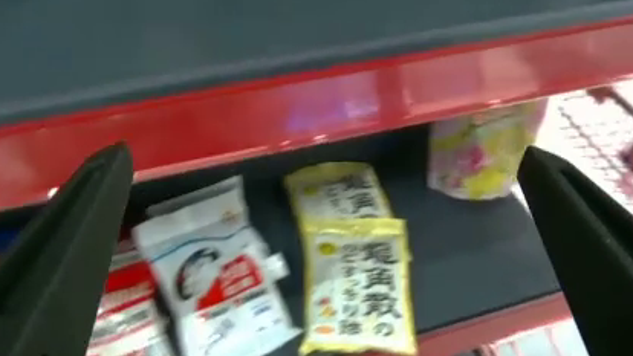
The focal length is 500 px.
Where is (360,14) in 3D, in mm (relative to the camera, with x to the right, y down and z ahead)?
(25, -96, 299)

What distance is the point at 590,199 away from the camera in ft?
0.355

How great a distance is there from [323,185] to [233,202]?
0.144m

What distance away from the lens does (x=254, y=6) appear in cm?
30.9

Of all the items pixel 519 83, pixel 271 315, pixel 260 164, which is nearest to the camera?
pixel 519 83

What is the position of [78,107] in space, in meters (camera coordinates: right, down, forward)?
(-0.118, -0.035, 0.243)

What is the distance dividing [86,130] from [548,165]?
21.0 cm

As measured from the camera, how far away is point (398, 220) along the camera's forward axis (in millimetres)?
690

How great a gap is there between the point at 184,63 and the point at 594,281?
22.1cm

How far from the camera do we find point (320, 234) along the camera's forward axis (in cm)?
67.2

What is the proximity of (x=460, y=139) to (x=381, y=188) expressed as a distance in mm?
134

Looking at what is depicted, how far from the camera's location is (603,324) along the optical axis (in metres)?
0.095

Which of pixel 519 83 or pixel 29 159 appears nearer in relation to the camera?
pixel 29 159

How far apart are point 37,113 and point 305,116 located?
13.4 cm

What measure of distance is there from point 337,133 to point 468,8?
4.38 inches

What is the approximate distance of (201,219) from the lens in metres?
0.638

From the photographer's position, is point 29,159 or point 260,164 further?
point 260,164

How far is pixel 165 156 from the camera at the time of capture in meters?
0.257

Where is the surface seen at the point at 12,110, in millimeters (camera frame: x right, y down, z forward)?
(-148, -33, 236)

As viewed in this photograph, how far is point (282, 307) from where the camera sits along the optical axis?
0.597 metres

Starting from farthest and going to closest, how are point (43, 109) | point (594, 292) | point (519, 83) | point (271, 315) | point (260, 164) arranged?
point (260, 164)
point (271, 315)
point (519, 83)
point (43, 109)
point (594, 292)

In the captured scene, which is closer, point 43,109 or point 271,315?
point 43,109

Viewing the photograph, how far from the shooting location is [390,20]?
294 mm
